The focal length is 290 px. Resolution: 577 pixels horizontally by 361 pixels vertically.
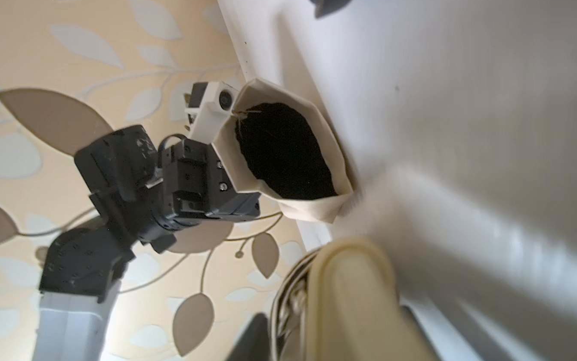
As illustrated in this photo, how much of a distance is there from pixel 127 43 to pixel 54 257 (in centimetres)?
29.2

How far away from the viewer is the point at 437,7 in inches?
1.79

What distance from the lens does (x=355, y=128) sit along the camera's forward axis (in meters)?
0.104

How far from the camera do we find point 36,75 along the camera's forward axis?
452 millimetres

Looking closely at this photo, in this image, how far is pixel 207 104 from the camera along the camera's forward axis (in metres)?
0.338

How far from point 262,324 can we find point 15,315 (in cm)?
68.2

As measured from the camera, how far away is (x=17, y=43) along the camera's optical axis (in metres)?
0.435

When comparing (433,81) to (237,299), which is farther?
(237,299)

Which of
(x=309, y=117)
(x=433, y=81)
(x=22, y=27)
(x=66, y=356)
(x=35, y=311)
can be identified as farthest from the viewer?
(x=35, y=311)

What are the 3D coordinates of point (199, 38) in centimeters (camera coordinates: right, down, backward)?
(-14.1, -21.5, -47.9)

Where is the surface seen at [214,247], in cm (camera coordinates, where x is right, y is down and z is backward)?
(-14.5, 12.5, -62.0)

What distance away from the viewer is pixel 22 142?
47.9cm

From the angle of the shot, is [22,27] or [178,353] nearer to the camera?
[22,27]

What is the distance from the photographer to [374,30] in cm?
6.7

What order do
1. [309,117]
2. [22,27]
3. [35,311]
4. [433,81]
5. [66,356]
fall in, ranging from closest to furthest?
[433,81] → [309,117] → [66,356] → [22,27] → [35,311]

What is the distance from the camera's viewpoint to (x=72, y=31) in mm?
442

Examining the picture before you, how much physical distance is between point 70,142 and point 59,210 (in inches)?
4.38

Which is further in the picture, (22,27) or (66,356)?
(22,27)

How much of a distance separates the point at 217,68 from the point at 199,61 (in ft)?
0.098

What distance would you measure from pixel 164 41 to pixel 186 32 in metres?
0.036

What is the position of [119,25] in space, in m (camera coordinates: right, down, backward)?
(-0.246, -0.215, -0.451)

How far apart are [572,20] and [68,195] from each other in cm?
62.6

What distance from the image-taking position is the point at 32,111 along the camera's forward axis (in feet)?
1.535
